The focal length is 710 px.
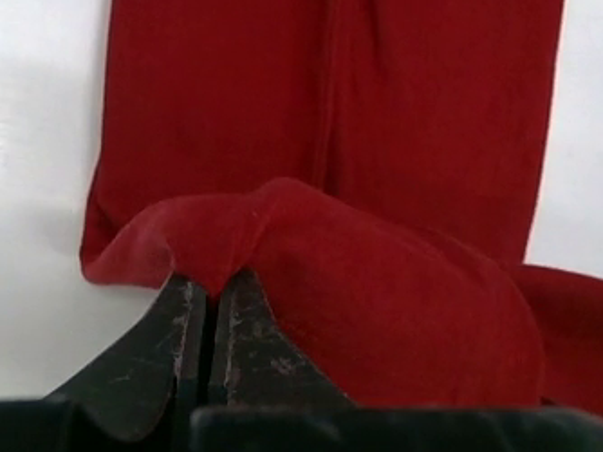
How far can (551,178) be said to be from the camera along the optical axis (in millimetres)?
376

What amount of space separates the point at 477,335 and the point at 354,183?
0.477ft

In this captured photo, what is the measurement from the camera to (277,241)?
0.151m

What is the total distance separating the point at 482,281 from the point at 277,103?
140mm

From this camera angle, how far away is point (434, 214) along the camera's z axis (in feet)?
1.105

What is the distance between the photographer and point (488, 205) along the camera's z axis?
352 mm

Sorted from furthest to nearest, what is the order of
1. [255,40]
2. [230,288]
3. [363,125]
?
[363,125] → [255,40] → [230,288]

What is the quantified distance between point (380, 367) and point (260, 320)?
0.065 m

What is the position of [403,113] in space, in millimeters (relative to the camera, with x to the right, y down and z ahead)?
(46, -52, 328)

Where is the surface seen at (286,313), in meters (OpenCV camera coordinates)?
(-0.004, 0.020, 0.160)

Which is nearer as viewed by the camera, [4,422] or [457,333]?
[4,422]

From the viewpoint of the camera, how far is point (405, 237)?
0.180 m

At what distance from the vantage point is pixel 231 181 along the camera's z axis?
0.955ft

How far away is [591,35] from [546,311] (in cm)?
22.6

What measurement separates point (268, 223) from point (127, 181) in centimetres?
14.0

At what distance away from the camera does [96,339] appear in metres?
0.271

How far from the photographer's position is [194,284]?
13.1 cm

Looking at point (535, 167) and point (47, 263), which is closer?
point (47, 263)

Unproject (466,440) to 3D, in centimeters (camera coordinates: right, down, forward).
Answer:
(0.8, 1.0, 3.4)

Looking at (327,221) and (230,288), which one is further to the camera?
(327,221)

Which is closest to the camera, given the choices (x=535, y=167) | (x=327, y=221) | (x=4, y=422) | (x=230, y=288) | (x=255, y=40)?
(x=4, y=422)

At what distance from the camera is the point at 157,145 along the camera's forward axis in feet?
0.907

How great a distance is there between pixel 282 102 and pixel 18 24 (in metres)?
0.110
